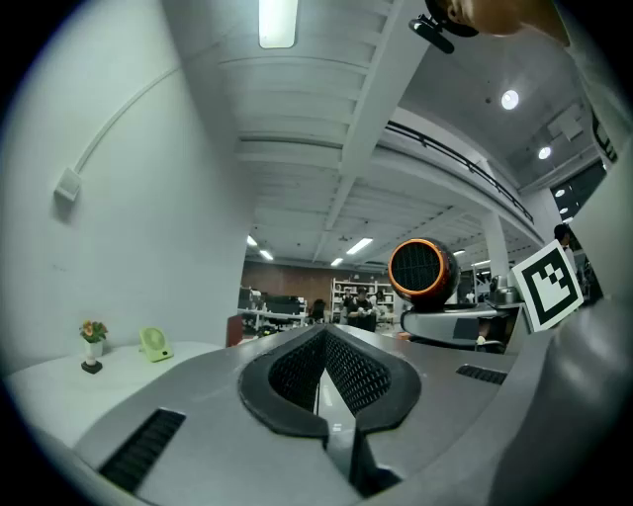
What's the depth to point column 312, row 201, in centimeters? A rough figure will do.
281 cm
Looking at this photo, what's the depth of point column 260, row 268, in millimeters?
4573 mm
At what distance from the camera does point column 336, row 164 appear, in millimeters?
1613 mm
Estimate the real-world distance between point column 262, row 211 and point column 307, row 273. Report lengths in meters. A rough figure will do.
2.34 m
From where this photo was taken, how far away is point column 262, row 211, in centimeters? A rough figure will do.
329 cm
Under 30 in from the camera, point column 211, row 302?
nope
